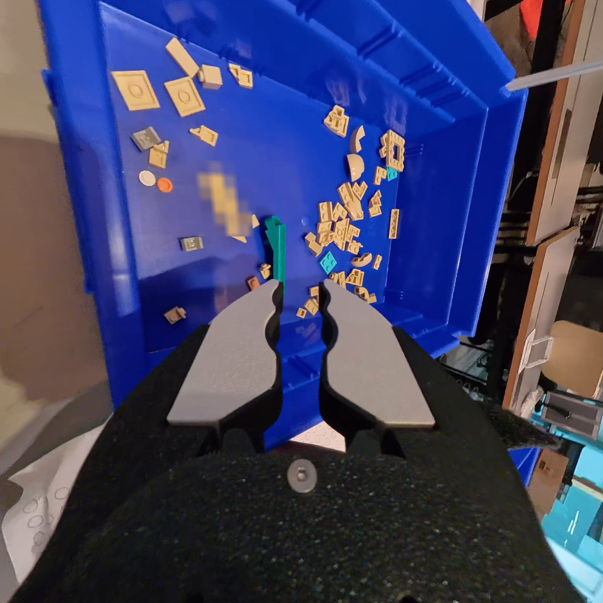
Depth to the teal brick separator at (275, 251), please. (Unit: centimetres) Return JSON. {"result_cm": 19.2}
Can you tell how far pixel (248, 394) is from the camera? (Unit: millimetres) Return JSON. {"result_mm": 69}
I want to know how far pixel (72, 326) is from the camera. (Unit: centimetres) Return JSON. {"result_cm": 14.1}
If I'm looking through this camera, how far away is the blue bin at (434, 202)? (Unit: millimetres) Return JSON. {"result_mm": 262}
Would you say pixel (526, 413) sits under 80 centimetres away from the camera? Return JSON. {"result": false}
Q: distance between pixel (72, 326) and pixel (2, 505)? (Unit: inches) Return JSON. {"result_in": 4.1}
